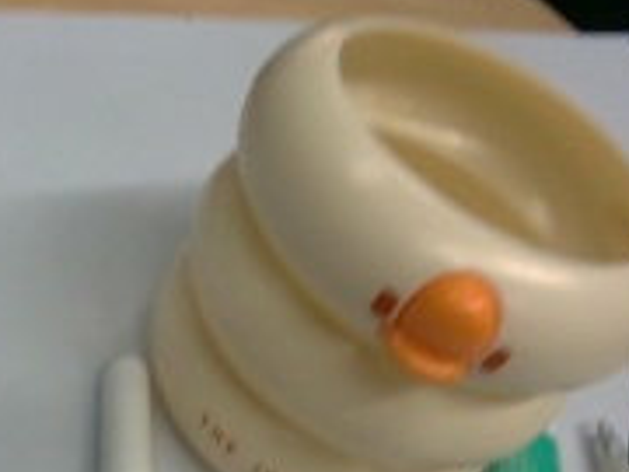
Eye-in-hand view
<question>Which one is closer up, the holder at column 323, row 344 or point column 103, row 442?</question>
<answer>The holder at column 323, row 344</answer>
<question>How far from the camera would you say point column 428, row 358 is (centimeters)?</question>
<answer>14.1 centimeters</answer>
<question>In this picture, how far from the camera is point column 400, row 410 (centimeters)?</question>
<answer>15.9 centimeters</answer>
<question>Distance of point column 382, row 270 from the lens (centimeters)?</question>
<answer>14.0 centimeters</answer>
